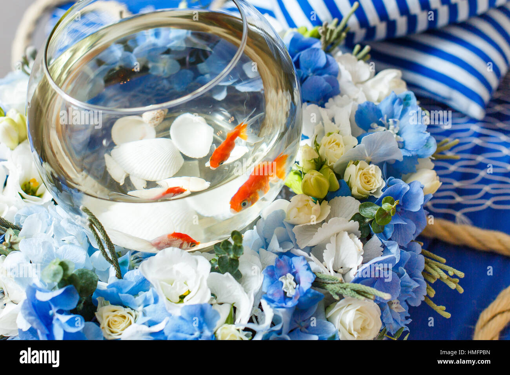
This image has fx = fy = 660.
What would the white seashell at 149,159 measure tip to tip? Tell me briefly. 6.2 centimeters.
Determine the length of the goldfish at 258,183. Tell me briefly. Around 6.4 centimeters long.
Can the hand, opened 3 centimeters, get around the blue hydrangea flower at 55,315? No
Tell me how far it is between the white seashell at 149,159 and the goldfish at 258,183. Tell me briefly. They're about 10.0 centimeters apart.
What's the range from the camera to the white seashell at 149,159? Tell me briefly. Roughly 56.8 centimeters from the viewpoint.
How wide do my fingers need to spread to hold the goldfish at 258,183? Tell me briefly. About 2.0 centimeters, judging by the image.
